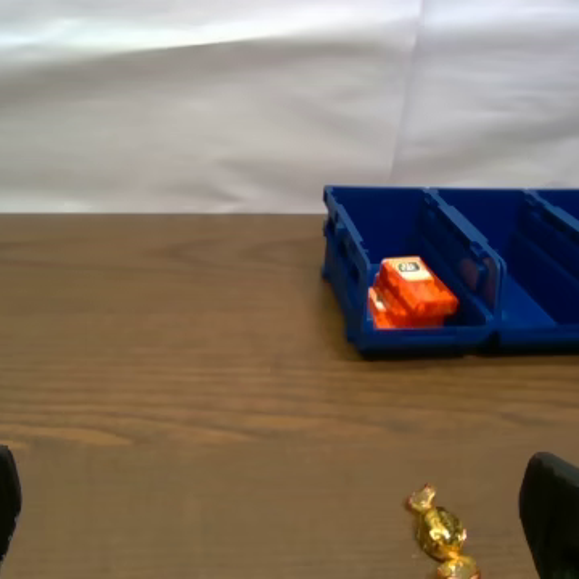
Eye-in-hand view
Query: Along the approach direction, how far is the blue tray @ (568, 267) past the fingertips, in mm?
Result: Approximately 337 mm
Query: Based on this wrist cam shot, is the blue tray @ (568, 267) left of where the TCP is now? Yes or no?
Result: No
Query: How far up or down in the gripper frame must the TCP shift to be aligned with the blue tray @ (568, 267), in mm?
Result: 100 mm down
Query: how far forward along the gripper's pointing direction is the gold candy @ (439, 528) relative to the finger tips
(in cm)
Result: Approximately 11.6 cm
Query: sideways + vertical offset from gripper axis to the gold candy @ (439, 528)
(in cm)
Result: 8.4 cm to the right, then 15.0 cm down
